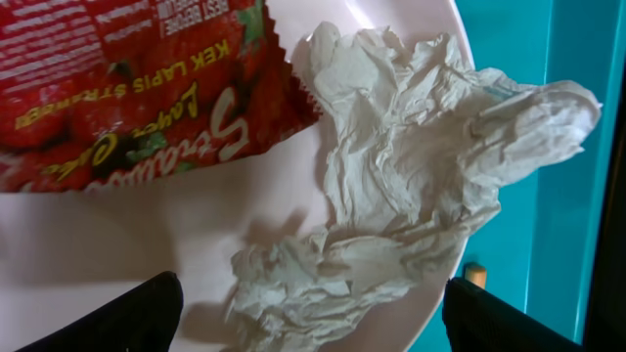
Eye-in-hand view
Question: Has the point at (593, 316) got more than 5.5 centimetres of space between it and the camera? True or false?
Answer: True

Question: distance camera the point at (555, 19)
Answer in centimeters.
Answer: 11 centimetres, roughly.

Question: At what distance from the camera does the point at (424, 222) appear (centimeters)?
Answer: About 9 centimetres.

Question: Give an estimate of the distance between the point at (593, 316) and the point at (424, 222). Answer in centimeters.
Answer: Looks like 11 centimetres.

Question: The point at (376, 251) to the point at (463, 39), how far (centimeters)?
Answer: It comes to 7 centimetres.

Question: how far the point at (189, 90) from the point at (485, 15)
Answer in centimeters.
Answer: I'd say 10 centimetres.

